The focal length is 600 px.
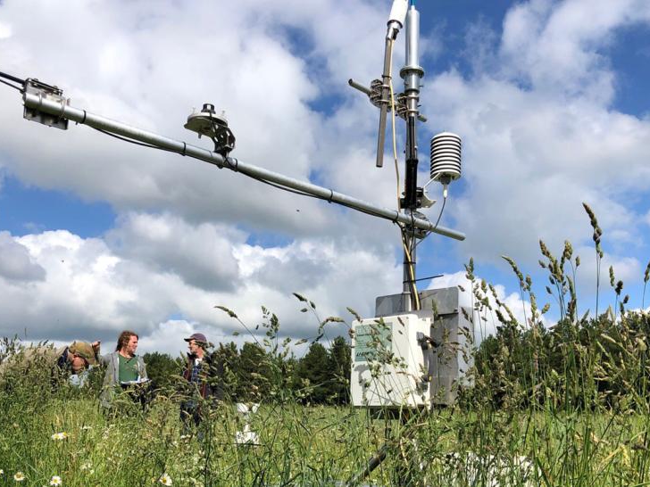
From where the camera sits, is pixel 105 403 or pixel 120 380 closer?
pixel 105 403

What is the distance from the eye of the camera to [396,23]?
6.86 m

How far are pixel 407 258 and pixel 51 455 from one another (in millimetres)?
4228

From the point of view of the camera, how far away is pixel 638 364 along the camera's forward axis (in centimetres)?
214

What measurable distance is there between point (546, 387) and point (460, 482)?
0.48 meters

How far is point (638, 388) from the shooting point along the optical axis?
2566mm

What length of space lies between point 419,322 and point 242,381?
11.2ft

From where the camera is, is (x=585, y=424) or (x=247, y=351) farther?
(x=247, y=351)

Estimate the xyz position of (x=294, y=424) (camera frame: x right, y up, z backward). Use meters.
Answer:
(-0.14, -0.81, -2.70)

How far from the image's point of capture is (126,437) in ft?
13.1

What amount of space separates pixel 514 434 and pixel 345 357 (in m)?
1.09

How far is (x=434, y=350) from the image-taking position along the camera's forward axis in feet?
9.09

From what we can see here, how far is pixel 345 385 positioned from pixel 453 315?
2.60 m

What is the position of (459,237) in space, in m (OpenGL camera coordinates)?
(1.81, 0.08, -8.14)

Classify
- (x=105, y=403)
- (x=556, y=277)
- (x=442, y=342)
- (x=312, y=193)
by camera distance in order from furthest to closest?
(x=312, y=193), (x=105, y=403), (x=442, y=342), (x=556, y=277)

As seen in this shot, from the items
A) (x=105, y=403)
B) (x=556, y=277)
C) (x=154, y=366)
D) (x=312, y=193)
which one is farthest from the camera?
(x=154, y=366)

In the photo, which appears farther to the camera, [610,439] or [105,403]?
[105,403]

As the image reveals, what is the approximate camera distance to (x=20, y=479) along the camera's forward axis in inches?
118

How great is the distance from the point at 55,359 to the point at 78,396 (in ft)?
1.34

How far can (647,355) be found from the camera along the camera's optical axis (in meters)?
2.64

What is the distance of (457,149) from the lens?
7.50m

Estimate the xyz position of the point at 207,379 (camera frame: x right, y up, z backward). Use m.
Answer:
(-0.47, -0.54, -2.41)

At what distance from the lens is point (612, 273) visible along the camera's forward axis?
2.24 meters
